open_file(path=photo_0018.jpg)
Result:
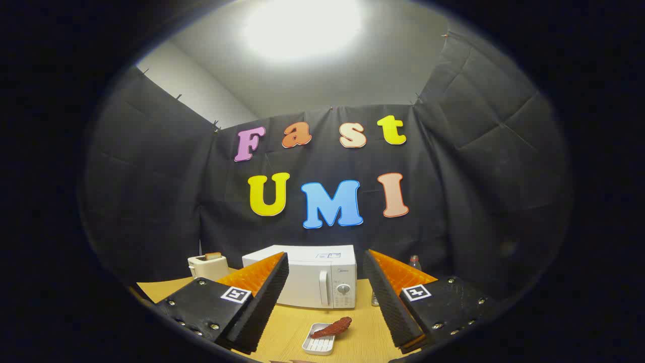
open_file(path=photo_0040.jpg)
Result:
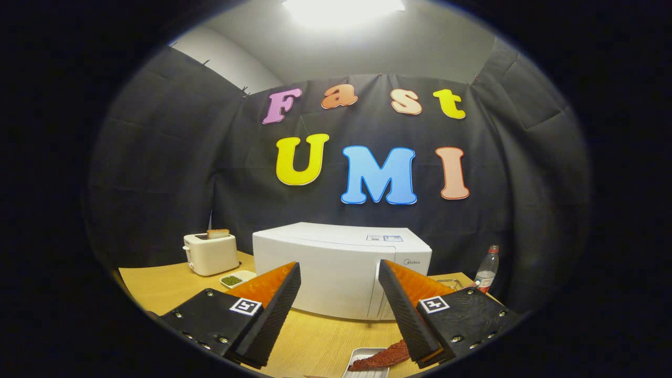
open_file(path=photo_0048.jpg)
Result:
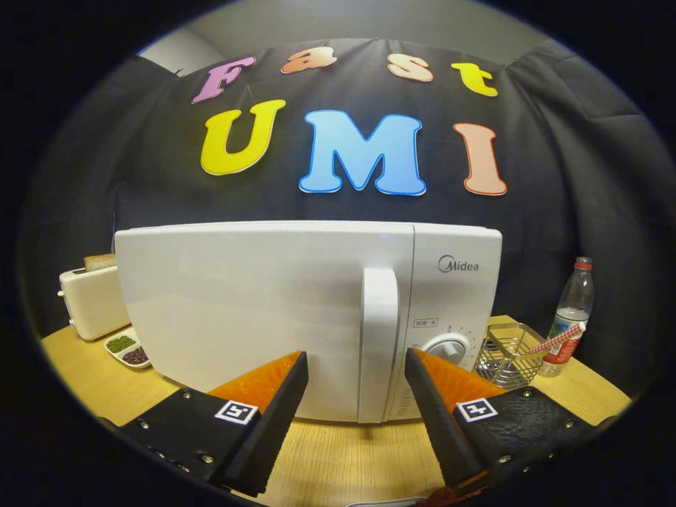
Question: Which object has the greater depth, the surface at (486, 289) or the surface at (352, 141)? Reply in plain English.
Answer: Out of the surface at (486, 289) and the surface at (352, 141), the one further from the camera is the surface at (352, 141).

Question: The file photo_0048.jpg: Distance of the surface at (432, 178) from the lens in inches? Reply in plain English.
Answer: The distance between the lens and the surface at (432, 178) is 21.9 inches.

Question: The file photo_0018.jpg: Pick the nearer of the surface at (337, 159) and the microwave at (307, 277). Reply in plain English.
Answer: The nearer to the camera, of the surface at (337, 159) and the microwave at (307, 277), is the microwave at (307, 277).

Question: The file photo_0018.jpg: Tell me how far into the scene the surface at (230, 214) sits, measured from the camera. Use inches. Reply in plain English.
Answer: From the look of it, the surface at (230, 214) is 38.9 inches from the camera.

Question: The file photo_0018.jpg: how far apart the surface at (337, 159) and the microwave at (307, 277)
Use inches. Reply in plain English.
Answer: The real-world distance between the surface at (337, 159) and the microwave at (307, 277) is approximately 31.1 inches.

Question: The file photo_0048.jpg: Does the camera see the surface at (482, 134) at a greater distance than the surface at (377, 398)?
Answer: Yes.

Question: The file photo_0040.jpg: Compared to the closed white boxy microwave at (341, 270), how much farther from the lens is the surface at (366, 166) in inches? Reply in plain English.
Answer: The surface at (366, 166) sits deeper in the scene than the closed white boxy microwave at (341, 270), by 18.5 inches.

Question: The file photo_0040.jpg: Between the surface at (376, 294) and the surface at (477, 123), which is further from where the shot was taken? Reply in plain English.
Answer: Of the surface at (477, 123) and the surface at (376, 294), the more distant from the viewpoint is the surface at (477, 123).

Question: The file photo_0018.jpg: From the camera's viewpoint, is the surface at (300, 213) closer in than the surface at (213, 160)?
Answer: Yes.

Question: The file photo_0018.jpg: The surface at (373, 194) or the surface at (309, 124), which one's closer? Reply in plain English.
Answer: Comparing the surface at (309, 124) with the surface at (373, 194), the nearer to the camera is the surface at (373, 194).

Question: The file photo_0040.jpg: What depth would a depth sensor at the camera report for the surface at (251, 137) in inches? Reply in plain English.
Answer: The surface at (251, 137) lies at roughly 37.3 inches from the camera.

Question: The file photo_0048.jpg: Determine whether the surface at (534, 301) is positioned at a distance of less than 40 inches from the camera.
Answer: Yes.

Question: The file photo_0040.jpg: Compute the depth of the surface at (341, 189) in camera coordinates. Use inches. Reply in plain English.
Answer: The surface at (341, 189) appears at a camera distance of 30.6 inches.

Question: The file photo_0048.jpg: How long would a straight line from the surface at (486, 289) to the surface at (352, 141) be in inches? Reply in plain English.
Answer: The Euclidean distance from the surface at (486, 289) to the surface at (352, 141) measures 23.0 inches.

